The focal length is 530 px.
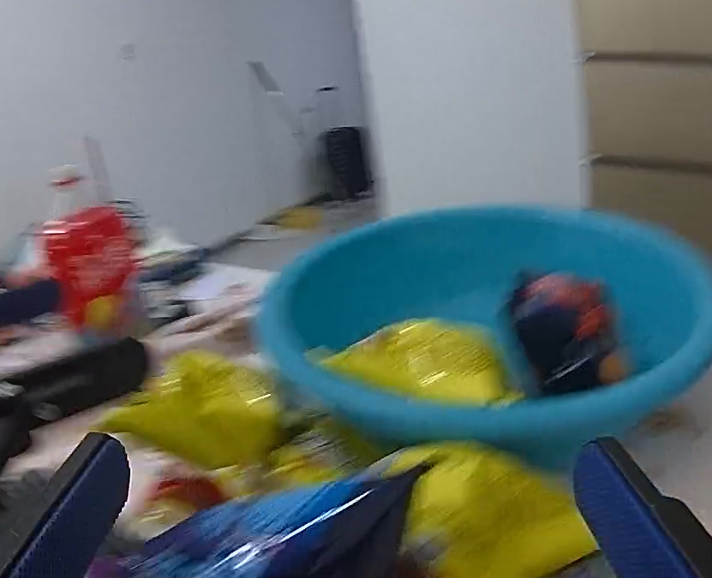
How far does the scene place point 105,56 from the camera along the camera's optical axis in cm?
230.9

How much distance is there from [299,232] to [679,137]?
247.8 centimetres

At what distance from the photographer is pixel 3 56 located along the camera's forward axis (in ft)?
6.143

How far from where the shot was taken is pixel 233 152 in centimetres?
310.3

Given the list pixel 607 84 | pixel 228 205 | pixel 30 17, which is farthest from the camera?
pixel 228 205

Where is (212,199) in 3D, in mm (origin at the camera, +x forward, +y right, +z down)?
(3041, -860, -539)

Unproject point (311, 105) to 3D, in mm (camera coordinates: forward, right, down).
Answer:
(3516, -307, -1280)

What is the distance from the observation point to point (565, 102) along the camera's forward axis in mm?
1597

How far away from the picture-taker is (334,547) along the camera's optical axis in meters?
0.116

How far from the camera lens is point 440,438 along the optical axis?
243mm

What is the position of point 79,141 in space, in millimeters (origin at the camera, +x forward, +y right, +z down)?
(2299, -1379, -737)

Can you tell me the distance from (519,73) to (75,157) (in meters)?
2.070

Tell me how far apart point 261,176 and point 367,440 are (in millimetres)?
3172

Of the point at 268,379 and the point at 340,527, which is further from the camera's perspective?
the point at 268,379

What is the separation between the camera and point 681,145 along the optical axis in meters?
1.002

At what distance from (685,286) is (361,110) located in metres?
3.840

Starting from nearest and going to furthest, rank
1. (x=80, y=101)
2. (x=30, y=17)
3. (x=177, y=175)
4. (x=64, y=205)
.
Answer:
(x=64, y=205), (x=30, y=17), (x=80, y=101), (x=177, y=175)

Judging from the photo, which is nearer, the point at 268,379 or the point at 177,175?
the point at 268,379

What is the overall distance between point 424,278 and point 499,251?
0.268 feet

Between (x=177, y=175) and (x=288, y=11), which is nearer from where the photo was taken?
(x=177, y=175)

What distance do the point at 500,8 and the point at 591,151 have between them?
0.763 meters

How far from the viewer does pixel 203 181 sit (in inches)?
117.03

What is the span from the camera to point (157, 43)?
2527 millimetres
